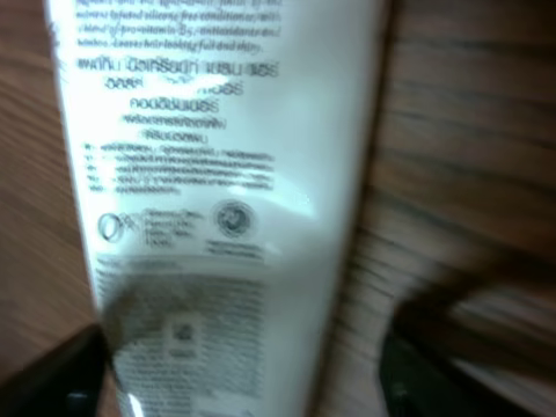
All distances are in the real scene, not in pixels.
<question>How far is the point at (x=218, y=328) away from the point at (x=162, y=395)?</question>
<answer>That's roughly 2.5 cm.</answer>
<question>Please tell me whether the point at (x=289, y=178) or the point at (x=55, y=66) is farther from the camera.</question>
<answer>The point at (x=55, y=66).</answer>
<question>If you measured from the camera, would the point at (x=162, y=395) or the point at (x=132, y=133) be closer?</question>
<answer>The point at (x=132, y=133) is nearer.</answer>
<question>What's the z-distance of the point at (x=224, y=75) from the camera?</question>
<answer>Around 6.5 cm.</answer>
